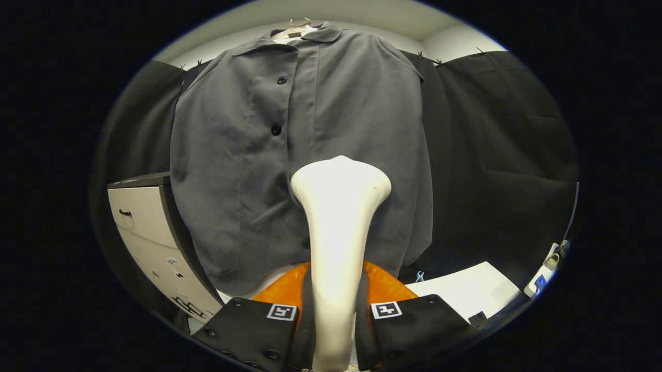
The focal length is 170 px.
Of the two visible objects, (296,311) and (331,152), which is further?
(331,152)

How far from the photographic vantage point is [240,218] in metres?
0.220

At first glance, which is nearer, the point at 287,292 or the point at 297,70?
the point at 287,292

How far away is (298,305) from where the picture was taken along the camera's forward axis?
74 mm

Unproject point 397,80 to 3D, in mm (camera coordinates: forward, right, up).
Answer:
(194, 97, 200)

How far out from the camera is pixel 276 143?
8.62 inches

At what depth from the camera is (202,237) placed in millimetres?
201

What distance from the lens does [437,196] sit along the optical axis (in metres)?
0.892

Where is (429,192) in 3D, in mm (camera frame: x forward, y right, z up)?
(251, 155, 1)

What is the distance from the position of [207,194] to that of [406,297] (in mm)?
294

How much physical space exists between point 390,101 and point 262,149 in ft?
0.668

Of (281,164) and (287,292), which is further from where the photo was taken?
(281,164)

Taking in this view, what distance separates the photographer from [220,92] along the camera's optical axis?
0.199 metres

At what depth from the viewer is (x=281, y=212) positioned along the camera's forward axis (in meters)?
0.225

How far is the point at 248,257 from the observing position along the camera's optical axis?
0.212m

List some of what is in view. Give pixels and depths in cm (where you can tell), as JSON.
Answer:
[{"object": "light cabinet", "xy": [150, 232]}, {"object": "hanger", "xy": [300, 23]}, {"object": "small bottle", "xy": [553, 262]}, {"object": "grey button-up shirt", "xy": [310, 139], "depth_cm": 22.1}, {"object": "white garment steamer", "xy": [339, 227], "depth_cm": 12.8}]

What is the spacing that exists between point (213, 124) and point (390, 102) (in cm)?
28.6

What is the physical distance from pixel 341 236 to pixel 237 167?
19.8cm
